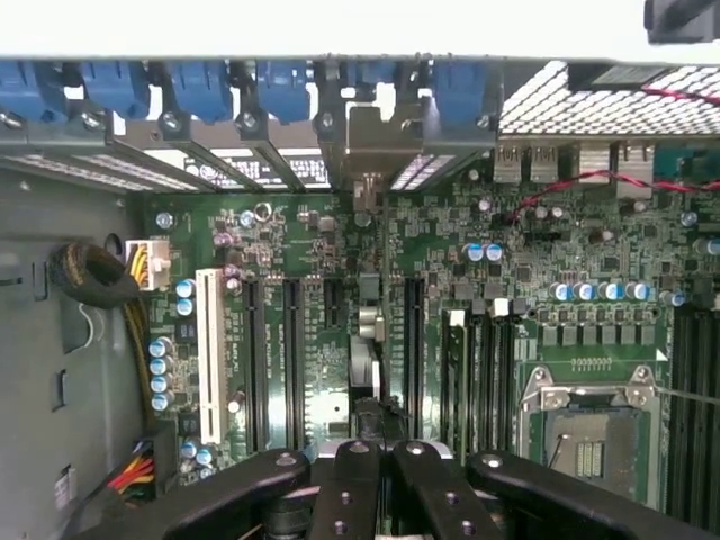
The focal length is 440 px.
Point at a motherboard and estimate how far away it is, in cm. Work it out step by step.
Position in the image: (515, 321)
Opposite edges: (150, 307), (673, 335)
Apparent size = sqrt((673 - 150)**2 + (335 - 307)**2) = 524 px
Actual size ~ 27.4 cm
Distance from the camera = focal length * actual size / apparent size = 440 * 27.4 / 524 = 23.0 cm
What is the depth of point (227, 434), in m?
0.23
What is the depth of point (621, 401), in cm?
23.3
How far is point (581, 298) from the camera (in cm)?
22.6
